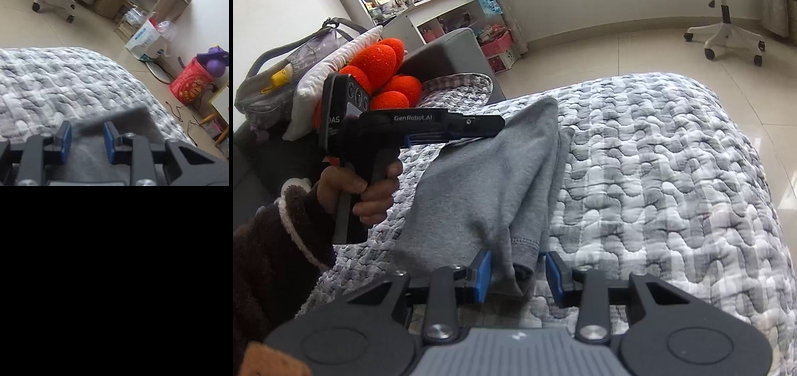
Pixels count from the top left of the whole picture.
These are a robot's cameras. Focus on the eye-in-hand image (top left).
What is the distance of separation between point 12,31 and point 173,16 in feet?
4.93

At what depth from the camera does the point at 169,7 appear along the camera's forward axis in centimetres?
175.9

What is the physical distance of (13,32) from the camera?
92.7 centimetres

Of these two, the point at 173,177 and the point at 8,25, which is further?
the point at 8,25

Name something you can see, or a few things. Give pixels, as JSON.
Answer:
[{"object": "garment", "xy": [121, 124]}]

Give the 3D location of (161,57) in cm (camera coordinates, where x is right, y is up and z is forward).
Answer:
(45.9, 33.7, 188.9)

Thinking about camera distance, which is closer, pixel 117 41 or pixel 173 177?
pixel 173 177

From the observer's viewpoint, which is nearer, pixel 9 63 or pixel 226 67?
pixel 9 63

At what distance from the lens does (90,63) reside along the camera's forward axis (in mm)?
290

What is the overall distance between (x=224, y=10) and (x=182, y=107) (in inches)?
37.05

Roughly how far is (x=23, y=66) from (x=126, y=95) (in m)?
0.14

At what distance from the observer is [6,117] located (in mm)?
146

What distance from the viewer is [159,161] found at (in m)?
0.10

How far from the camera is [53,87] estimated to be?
0.671 ft

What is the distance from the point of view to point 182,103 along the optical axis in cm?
165.3

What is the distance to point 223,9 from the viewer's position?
1.49m

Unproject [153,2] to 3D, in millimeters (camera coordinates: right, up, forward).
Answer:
(430, 937, 1934)

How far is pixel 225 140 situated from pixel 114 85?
5.116 ft
